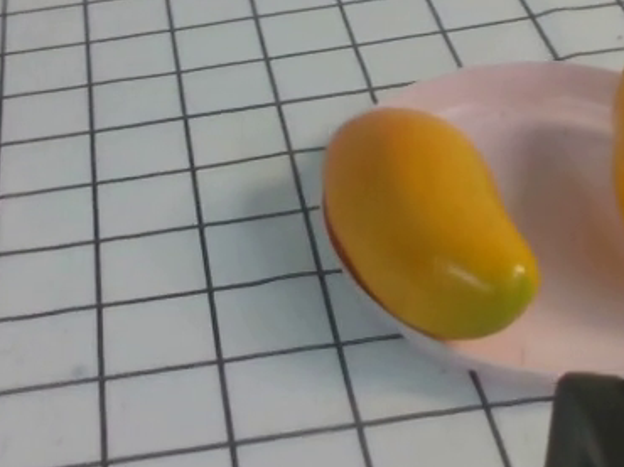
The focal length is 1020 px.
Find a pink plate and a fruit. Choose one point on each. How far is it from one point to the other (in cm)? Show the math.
Pink plate: pixel (609, 314), depth ≈ 40.7 cm
Fruit: pixel (425, 235), depth ≈ 37.1 cm
Gap across the image ≈ 8.5 cm
Depth gap = 40.7 − 37.1 = 3.6 cm
Total distance = √(gap across the image² + depth gap²) = √(8.5² + 3.6²) = 9.2 cm
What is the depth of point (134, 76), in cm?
55.2
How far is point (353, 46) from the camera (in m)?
0.551
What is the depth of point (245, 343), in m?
0.419
